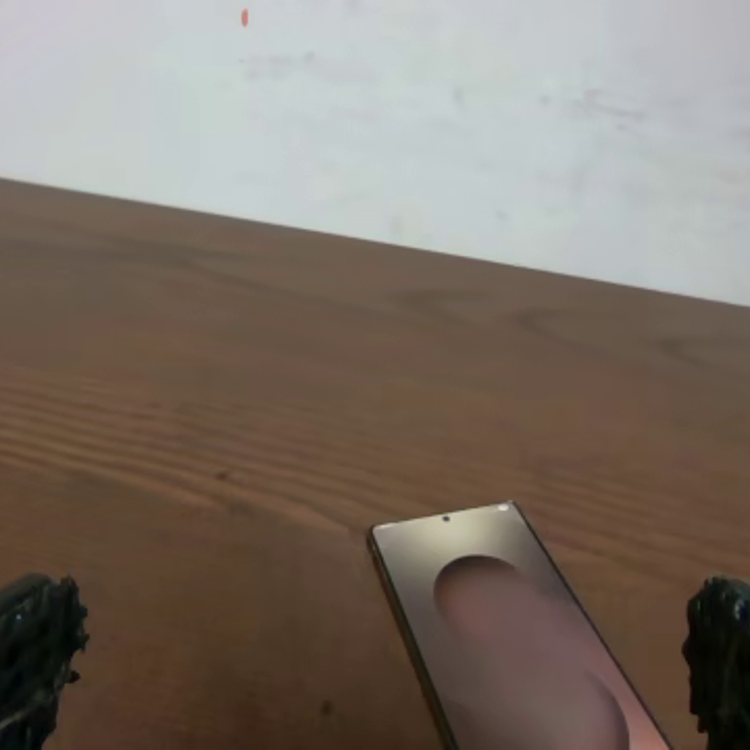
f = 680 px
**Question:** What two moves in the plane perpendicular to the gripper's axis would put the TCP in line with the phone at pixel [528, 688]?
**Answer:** right by 2.1 inches, down by 5.7 inches

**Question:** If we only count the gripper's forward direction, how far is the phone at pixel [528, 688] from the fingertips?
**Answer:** 4.1 inches

